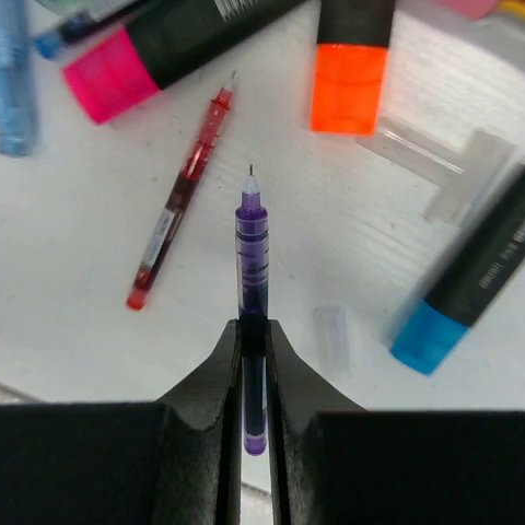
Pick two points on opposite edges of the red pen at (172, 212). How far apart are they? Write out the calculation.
Real size ≈ 12.1 cm
Endpoints: (131, 308), (234, 74)
Size in the image = √((234 - 131)² + (308 - 74)²) = 256 px
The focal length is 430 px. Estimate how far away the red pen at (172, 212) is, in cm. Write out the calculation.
Depth = focal length × real size / size in the image = 430 × 12.1 / 256 = 20.3 cm
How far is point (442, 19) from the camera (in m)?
0.164
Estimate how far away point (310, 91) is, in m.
0.178
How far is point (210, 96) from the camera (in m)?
0.182
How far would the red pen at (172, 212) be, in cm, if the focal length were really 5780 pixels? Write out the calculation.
Depth = focal length × real size / size in the image = 5780 × 12.1 / 256 = 273.2 cm
